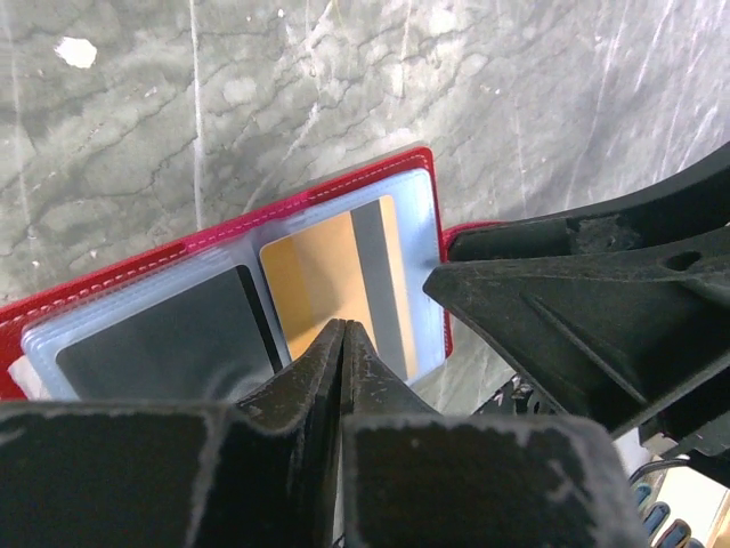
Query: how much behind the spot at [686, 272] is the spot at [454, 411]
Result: about 13.8 cm
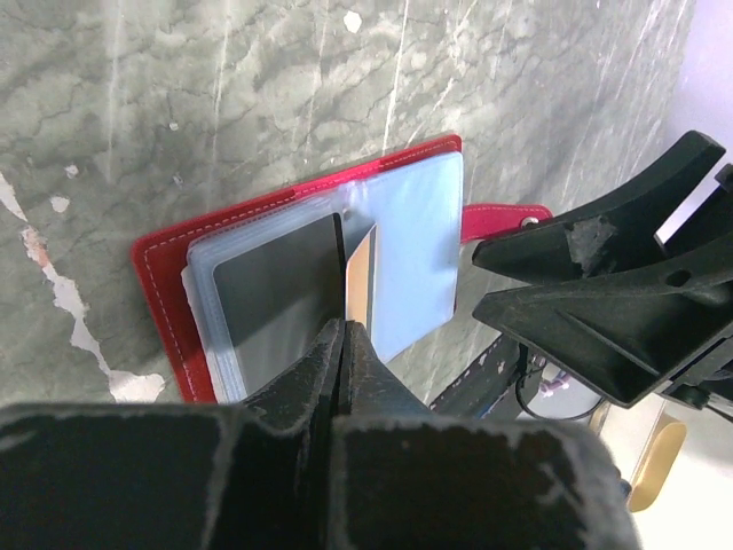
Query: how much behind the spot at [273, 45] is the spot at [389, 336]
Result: about 8.1 cm
